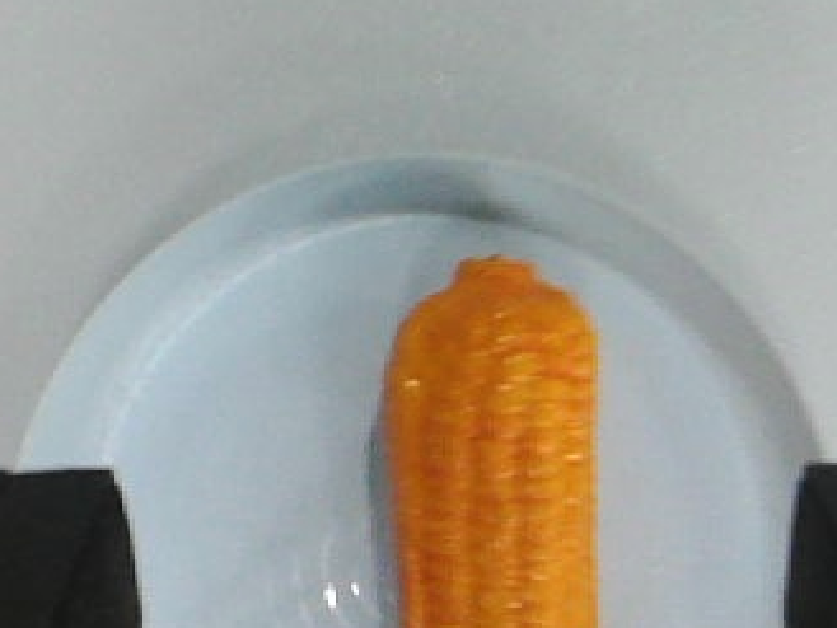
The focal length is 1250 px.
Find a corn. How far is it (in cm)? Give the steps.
Location: (487, 395)
Edge pixels: (401, 561), (595, 560)
Apparent size = √((595 − 401)² + (561 − 560)²) = 194 px
True size ≈ 3.9 cm
Depth = focal length × true size / apparent size = 1250 × 3.9 / 194 = 25.1 cm
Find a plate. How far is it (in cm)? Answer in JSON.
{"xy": [222, 380], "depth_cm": 29.5}
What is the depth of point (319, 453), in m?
0.293
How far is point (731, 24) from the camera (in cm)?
29.5
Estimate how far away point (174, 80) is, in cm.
29.9
